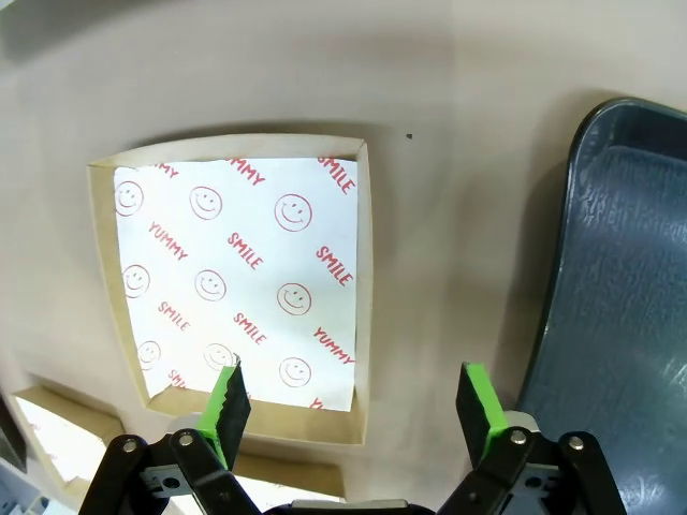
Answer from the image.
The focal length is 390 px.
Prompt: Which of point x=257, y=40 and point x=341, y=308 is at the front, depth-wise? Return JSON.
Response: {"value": "point x=257, y=40"}

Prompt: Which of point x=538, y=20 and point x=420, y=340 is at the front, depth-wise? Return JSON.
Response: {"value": "point x=538, y=20"}

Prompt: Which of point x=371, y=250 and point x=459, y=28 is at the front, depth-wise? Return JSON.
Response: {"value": "point x=459, y=28"}

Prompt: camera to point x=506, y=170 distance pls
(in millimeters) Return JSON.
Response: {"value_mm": 157}

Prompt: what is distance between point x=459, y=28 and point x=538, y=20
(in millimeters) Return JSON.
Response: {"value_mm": 37}

